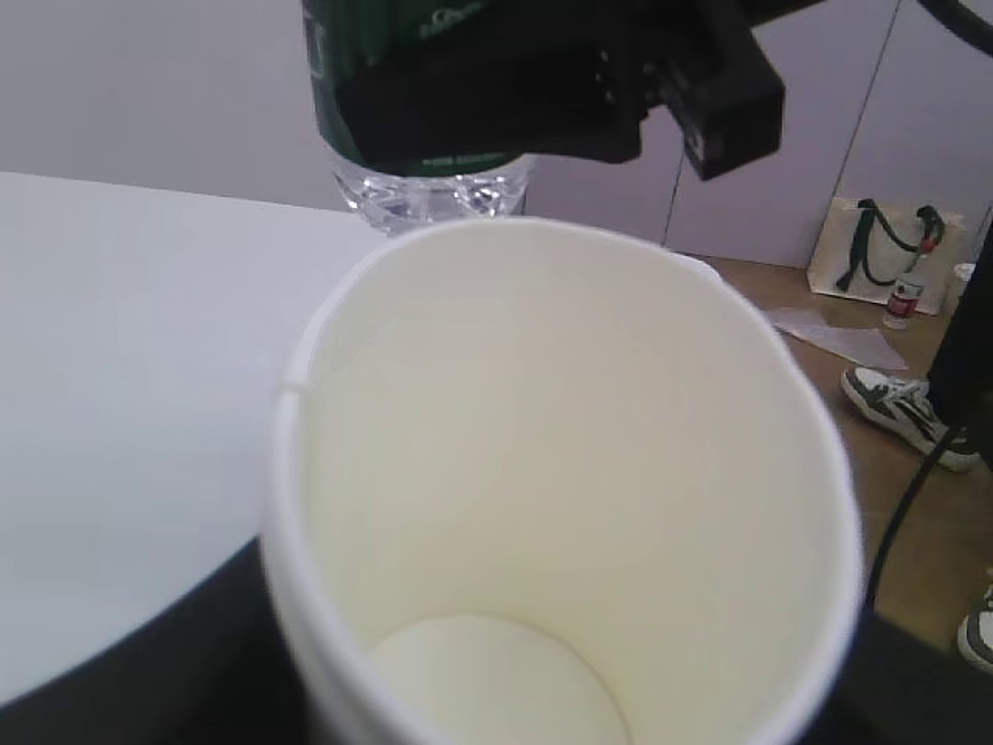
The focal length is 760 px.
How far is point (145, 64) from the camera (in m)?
0.822
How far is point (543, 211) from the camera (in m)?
2.095
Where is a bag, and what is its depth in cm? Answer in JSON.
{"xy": [866, 247], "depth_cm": 199.1}
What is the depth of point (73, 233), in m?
0.465
